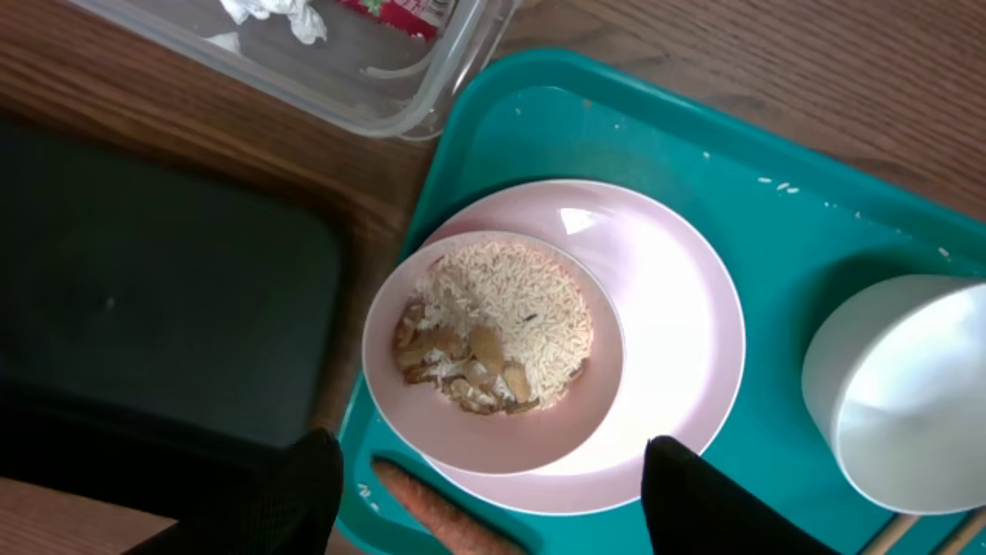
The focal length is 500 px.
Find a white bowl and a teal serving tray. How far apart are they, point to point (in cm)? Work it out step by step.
White bowl: pixel (895, 359), depth ≈ 27.4 cm
Teal serving tray: pixel (556, 116), depth ≈ 24.8 cm
Difference in the image plane ≈ 22.9 cm
Depth difference = 27.4 - 24.8 = 2.6 cm
Total distance = sqrt(difference in the image plane^2 + depth difference^2) = sqrt(22.9^2 + 2.6^2) = 23.0 cm
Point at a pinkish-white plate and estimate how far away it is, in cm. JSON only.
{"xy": [652, 261], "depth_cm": 25.7}
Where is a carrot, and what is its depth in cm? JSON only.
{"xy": [456, 531], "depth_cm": 29.2}
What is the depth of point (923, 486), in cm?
24.7
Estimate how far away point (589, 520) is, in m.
0.308
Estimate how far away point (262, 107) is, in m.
0.253
